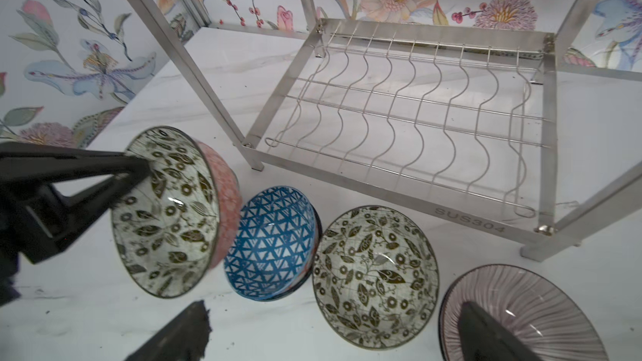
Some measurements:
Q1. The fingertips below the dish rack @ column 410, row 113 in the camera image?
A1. yes

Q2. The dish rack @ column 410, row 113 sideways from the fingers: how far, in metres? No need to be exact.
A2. 0.13 to the right

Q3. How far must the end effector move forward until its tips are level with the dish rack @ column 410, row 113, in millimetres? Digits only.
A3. 341

